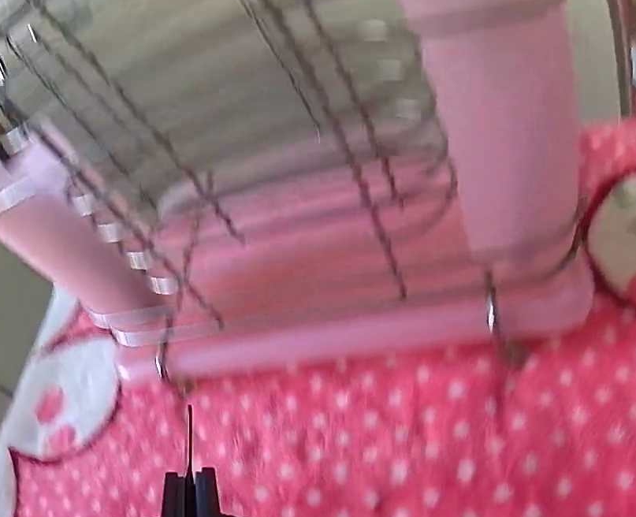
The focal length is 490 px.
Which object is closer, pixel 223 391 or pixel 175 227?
pixel 223 391

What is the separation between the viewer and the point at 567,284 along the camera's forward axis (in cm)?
18.7

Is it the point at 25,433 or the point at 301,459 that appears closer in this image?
the point at 301,459

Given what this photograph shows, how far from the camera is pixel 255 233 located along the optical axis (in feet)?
0.91

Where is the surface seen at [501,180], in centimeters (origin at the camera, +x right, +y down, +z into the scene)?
(6.5, -3.0, 16.2)

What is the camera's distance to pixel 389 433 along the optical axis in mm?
210

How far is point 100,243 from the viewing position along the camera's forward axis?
0.727 ft

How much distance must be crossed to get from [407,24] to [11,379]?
108.4cm

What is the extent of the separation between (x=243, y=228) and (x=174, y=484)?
7.59 inches

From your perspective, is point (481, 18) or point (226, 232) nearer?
point (481, 18)

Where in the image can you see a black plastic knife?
(189, 439)

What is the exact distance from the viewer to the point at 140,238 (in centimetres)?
24.9

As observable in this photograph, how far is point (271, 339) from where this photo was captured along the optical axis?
0.747ft

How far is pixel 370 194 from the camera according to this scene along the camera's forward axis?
0.26 metres

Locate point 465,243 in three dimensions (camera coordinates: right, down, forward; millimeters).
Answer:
(67, -9, 214)

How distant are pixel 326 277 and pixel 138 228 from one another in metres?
0.11

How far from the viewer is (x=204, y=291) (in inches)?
10.29

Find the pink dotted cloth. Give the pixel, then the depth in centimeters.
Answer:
(430, 499), 18.1 centimeters

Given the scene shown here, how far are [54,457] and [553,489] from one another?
0.30 metres
